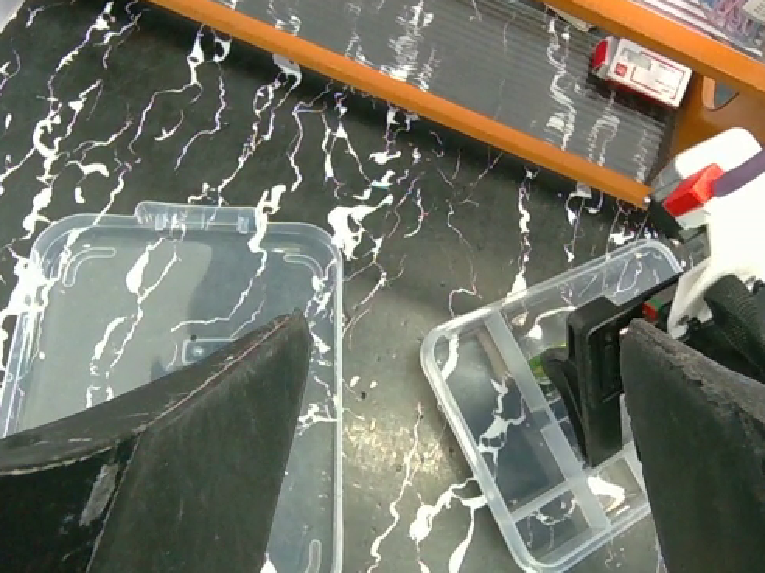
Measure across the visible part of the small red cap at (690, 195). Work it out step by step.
True span ≈ 2.5 cm
Edge pixels: (672, 214), (719, 167)
Span in pixels = √((719 − 672)² + (214 − 167)²) = 66 px
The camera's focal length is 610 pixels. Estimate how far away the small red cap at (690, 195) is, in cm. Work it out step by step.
Depth = focal length × true span / span in pixels = 610 × 2.5 / 66 = 23.1 cm
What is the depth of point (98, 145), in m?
0.39
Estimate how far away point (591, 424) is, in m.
0.29
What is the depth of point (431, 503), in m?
0.36
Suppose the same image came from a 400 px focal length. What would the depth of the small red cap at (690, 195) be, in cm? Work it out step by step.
Depth = focal length × true span / span in pixels = 400 × 2.5 / 66 = 15.2 cm
